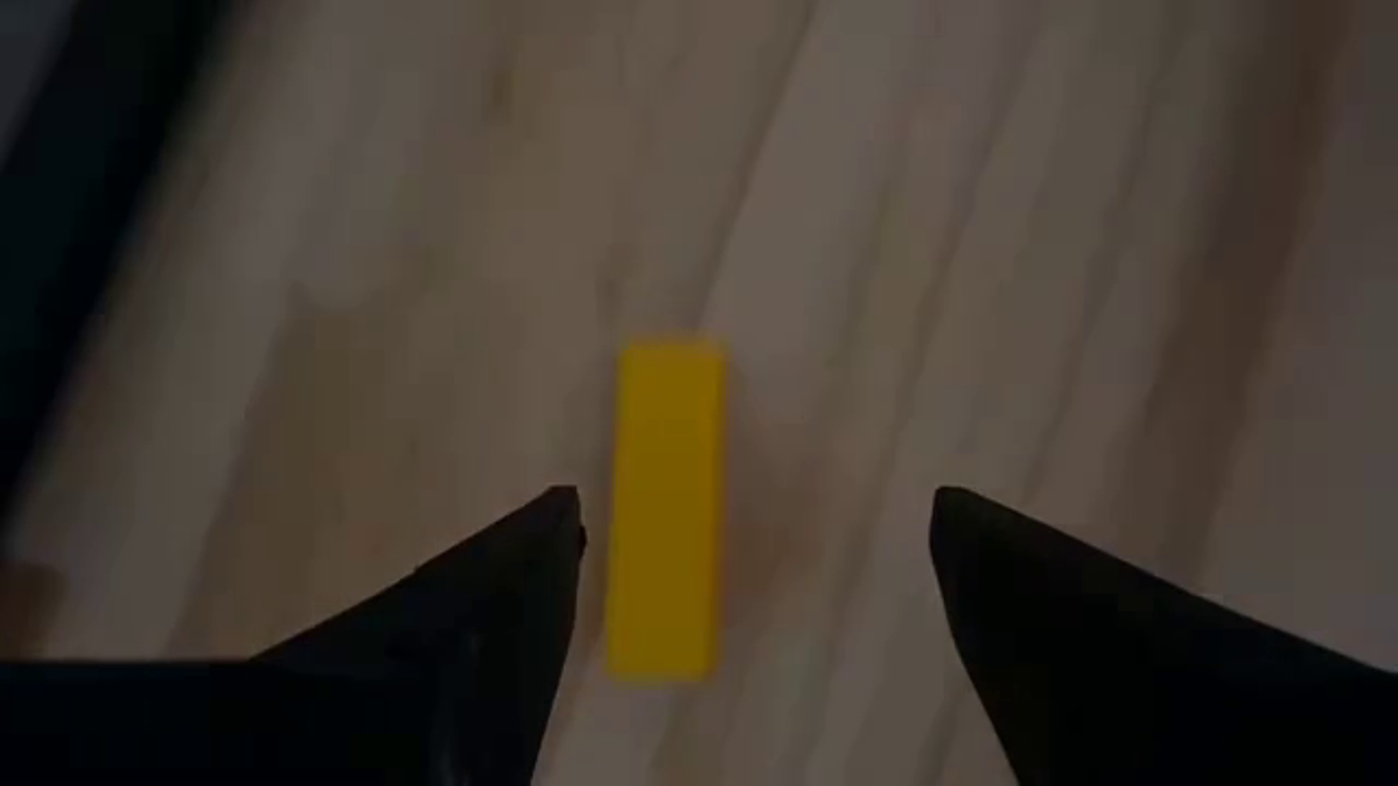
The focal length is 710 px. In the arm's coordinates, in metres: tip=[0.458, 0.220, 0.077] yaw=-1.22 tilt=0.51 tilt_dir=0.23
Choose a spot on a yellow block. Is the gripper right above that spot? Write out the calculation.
Yellow block: pixel (665, 503)
Going straight down, the gripper lands at: (729, 517)
Gap right in the image ~ -0.016 m
Gap up in the image ~ 0.004 m
Image right, in the arm's axes = (cos(yaw), sin(yaw)) = (cos(-1.22), sin(-1.22)) = (0.344, -0.939)
Image up, in the arm's axes = (-sin(yaw), cos(yaw)) = (0.939, 0.344)
Move = gap right * image right + gap up * image up = -0.016 * (0.344, -0.939) + 0.004 * (0.939, 0.344) = (-0.002, 0.016) m
Goal = tip + move = (0.458, 0.220) + (-0.002, 0.016) = (0.456, 0.236) m
Distance to move = sqrt((-0.002)**2 + 0.016**2) = 0.016 m
Lined up (within 0.02 m)? 0.016 < 0.02, so yes
